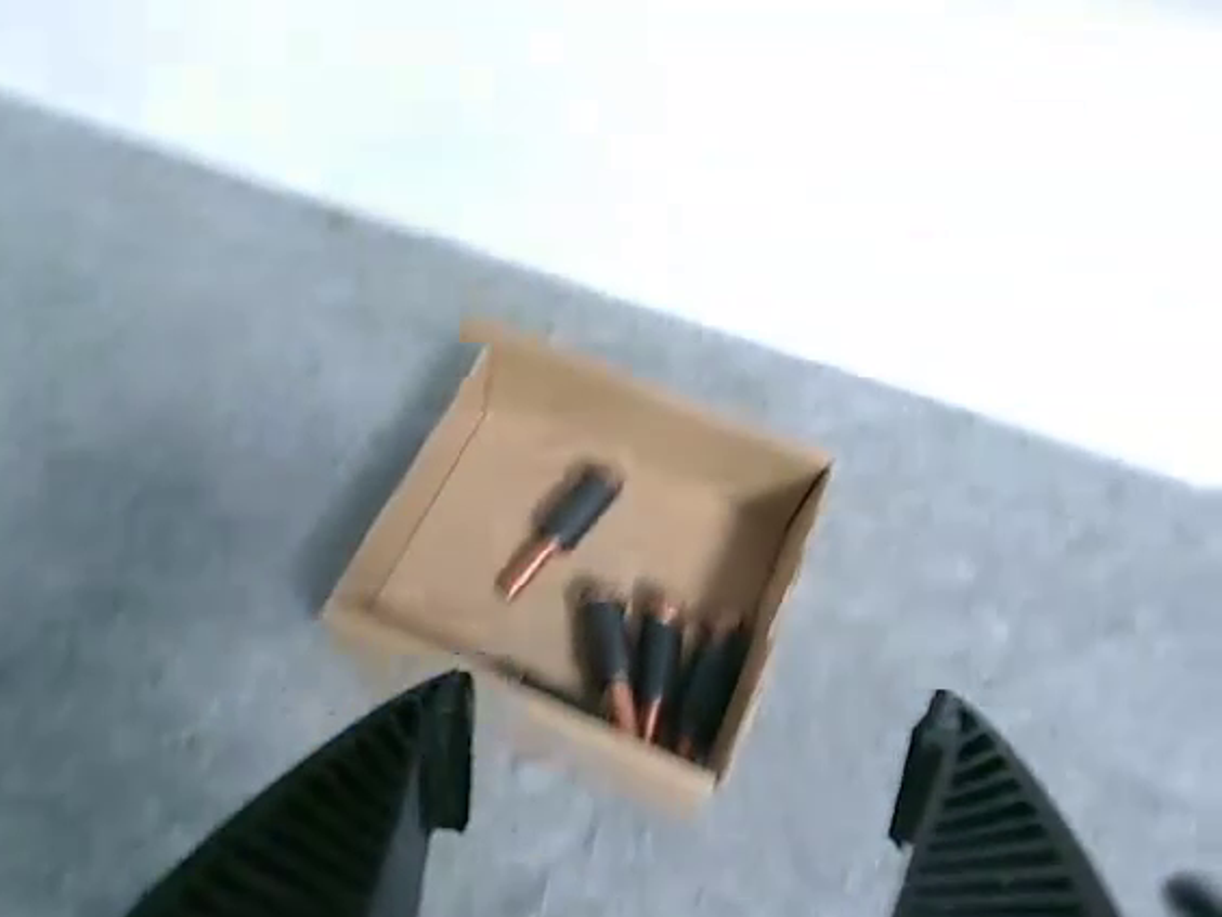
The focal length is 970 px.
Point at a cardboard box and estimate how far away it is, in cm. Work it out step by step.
Location: (709, 521)
Edges: (511, 727), (656, 389)
Span in pixels = sqrt((656 - 511)^2 + (727 - 389)^2) = 368 px
Physical span: about 15.2 cm
Depth = focal length * physical span / span in pixels = 970 * 15.2 / 368 = 40.1 cm
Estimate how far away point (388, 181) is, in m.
0.505
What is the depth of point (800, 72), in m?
0.378
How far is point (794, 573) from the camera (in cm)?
37.3
